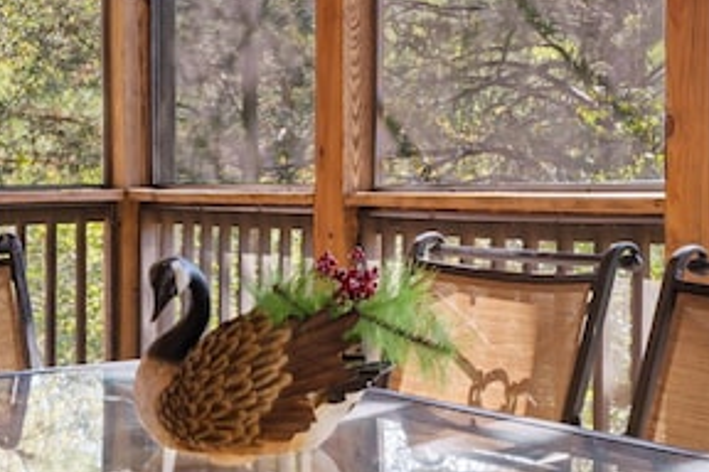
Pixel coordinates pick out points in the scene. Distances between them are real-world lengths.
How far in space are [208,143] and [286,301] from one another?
3148mm

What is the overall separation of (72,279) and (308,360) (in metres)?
3.46

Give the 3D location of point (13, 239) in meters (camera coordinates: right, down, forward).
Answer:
(-0.77, 0.01, 2.96)

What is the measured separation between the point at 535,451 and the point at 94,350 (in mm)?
3394

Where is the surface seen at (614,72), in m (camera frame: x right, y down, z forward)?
(0.64, -0.41, 3.31)

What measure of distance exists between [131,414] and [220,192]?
7.99 ft

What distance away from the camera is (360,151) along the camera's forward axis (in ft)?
13.3

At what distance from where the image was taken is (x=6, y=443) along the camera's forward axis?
196 centimetres

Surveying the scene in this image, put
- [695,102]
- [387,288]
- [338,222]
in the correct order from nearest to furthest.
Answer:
1. [387,288]
2. [695,102]
3. [338,222]

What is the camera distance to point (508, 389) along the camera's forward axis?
2538 mm

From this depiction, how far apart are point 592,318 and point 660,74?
3.27 ft

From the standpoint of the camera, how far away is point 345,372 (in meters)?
1.74

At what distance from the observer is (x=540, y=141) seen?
3497 millimetres

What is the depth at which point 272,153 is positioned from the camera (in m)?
4.48

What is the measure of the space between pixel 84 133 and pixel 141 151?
0.74 feet

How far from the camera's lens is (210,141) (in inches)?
189

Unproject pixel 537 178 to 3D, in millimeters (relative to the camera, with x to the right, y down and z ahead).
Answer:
(482, -153, 3511)

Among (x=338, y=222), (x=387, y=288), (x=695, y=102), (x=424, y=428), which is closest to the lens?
(x=387, y=288)

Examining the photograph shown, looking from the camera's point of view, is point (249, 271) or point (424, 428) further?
point (249, 271)

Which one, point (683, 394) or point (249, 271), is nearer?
point (683, 394)

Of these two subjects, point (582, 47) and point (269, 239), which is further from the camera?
point (269, 239)

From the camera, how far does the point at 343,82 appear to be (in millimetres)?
4021

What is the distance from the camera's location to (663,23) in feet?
10.3
